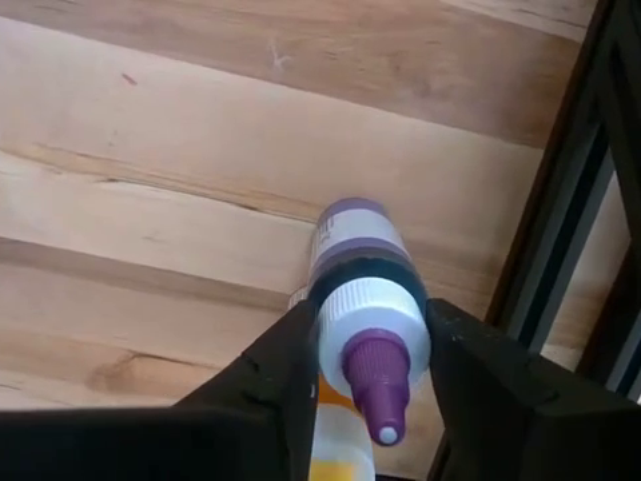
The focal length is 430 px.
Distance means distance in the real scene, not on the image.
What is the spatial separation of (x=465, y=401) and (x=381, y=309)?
24 millimetres

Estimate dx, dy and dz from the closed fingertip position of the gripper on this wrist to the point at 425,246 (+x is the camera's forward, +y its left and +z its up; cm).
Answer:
(8.2, -3.2, 1.6)

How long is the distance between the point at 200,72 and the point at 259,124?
0.096 feet

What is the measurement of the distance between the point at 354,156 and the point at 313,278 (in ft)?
0.26

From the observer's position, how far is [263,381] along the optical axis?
0.07m

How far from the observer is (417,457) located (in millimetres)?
226

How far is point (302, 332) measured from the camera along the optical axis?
0.277 ft

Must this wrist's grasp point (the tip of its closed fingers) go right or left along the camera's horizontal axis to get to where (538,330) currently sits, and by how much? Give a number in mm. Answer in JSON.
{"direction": "right", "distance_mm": 80}

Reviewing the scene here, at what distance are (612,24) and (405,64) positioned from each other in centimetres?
7.5

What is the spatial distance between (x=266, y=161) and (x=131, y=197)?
0.06 meters

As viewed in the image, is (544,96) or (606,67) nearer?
(606,67)

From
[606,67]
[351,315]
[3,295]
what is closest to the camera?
[351,315]

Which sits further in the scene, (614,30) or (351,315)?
(614,30)

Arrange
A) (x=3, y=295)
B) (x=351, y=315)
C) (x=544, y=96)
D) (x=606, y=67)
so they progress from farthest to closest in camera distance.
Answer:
1. (x=3, y=295)
2. (x=544, y=96)
3. (x=606, y=67)
4. (x=351, y=315)

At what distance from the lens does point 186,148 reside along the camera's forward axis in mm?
178

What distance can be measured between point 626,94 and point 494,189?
0.190 feet

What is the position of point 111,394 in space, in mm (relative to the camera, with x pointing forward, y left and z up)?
(214, 102, -75)

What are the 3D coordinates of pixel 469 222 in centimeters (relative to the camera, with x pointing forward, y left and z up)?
(18.7, -6.5, 0.8)

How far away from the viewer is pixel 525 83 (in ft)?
0.56

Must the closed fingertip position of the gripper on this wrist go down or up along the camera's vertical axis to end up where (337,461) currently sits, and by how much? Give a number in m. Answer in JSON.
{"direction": "down", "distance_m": 0.037}

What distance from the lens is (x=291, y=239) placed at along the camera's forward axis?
189 mm

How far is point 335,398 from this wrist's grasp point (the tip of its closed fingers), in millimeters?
30

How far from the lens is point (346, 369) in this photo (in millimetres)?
90

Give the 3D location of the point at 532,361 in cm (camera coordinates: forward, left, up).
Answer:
(7.0, -3.5, -2.0)

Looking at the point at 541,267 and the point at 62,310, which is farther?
the point at 62,310

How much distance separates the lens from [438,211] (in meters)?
0.18

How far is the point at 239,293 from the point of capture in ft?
0.65
